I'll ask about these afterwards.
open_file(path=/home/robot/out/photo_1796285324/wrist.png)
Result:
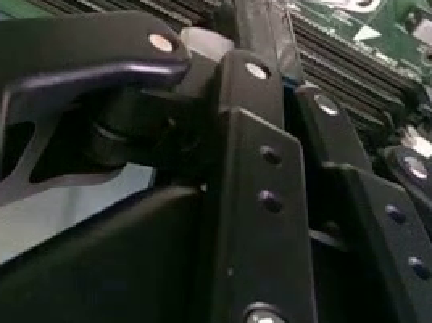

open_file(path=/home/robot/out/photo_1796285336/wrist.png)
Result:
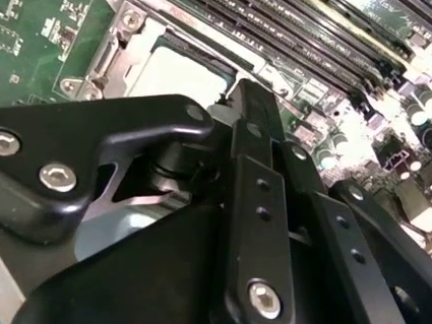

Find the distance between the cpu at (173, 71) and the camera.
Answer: 0.189 metres.
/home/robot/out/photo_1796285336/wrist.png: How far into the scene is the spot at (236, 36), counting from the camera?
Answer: 0.184 metres.
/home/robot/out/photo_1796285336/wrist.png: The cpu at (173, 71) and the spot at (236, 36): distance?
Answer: 0.034 metres.
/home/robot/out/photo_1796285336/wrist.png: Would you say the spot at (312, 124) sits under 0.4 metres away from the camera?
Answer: Yes.
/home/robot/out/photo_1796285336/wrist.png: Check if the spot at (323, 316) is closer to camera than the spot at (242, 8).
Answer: Yes.
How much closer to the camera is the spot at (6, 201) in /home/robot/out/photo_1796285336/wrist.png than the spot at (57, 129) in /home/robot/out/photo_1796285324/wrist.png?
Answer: 0.036 metres.
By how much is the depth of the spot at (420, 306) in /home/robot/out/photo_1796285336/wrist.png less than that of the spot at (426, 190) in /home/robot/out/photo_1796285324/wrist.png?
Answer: 0.022 metres.
